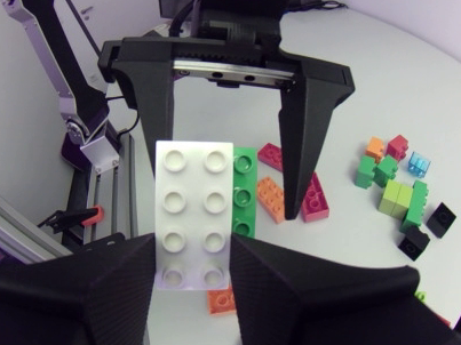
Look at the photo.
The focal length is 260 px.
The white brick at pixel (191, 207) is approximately 3.2 cm in width.
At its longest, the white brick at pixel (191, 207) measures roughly 6.3 cm.
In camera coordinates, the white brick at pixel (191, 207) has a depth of 10.7 cm.
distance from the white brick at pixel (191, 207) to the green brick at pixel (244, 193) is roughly 2.9 cm
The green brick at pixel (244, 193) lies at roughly 12.2 cm from the camera.
